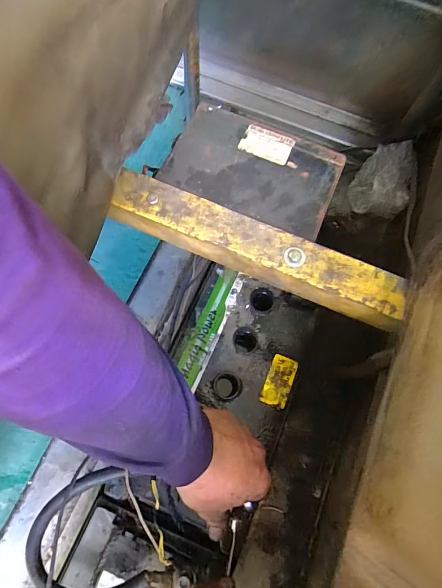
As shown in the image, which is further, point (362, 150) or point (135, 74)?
point (362, 150)

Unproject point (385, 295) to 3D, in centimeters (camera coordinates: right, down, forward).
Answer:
(14.0, 0.2, 29.9)

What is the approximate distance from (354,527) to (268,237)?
0.722 feet

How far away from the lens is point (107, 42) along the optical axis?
0.25 meters

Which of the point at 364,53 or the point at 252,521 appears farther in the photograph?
the point at 364,53

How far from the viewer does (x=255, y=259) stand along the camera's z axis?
0.30 metres

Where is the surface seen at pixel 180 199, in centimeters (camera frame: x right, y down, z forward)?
(-3.7, -8.6, 31.7)

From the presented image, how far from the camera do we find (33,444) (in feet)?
1.54

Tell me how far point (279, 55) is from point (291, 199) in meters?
0.44

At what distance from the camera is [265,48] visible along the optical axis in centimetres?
62.1

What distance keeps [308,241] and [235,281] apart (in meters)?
0.19

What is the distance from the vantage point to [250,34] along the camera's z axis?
61.0 cm

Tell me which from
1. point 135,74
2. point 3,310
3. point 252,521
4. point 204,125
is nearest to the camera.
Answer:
point 3,310

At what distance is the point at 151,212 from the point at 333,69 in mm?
493

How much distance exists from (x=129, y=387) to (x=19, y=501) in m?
0.38

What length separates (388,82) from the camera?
1.908ft

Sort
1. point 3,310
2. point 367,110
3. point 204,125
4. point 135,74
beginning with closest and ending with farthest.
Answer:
point 3,310, point 135,74, point 204,125, point 367,110

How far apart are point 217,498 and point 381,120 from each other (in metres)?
0.67

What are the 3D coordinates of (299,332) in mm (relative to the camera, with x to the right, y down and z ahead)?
(106, 51, 472)

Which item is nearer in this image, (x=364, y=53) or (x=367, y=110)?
(x=364, y=53)

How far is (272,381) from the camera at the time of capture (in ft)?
1.48

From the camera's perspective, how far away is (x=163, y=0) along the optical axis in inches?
10.98

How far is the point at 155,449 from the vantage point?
250mm
